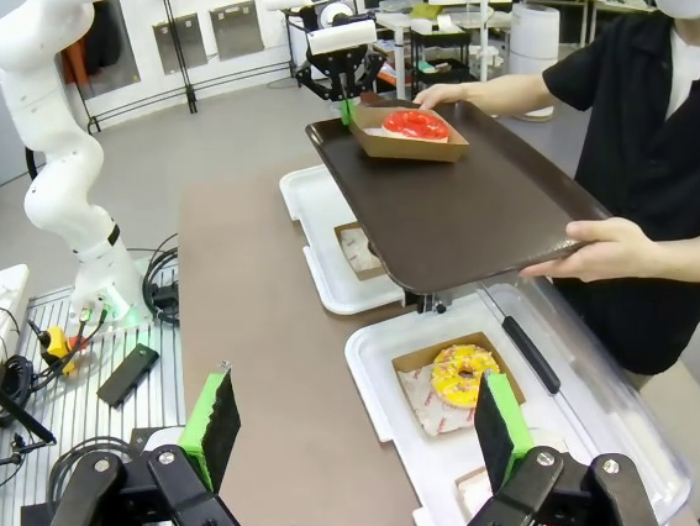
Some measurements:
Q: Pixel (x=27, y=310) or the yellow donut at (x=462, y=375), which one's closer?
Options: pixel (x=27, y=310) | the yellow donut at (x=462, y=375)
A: the yellow donut at (x=462, y=375)
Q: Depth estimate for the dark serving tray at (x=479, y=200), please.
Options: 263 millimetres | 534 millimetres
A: 534 millimetres
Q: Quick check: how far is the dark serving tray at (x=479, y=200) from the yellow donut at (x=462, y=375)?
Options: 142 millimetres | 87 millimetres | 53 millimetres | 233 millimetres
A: 233 millimetres
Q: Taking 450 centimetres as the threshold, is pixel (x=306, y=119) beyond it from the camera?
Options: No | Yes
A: No
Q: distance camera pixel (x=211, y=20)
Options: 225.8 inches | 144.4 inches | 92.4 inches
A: 144.4 inches
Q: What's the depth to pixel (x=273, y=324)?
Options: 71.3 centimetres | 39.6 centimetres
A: 71.3 centimetres
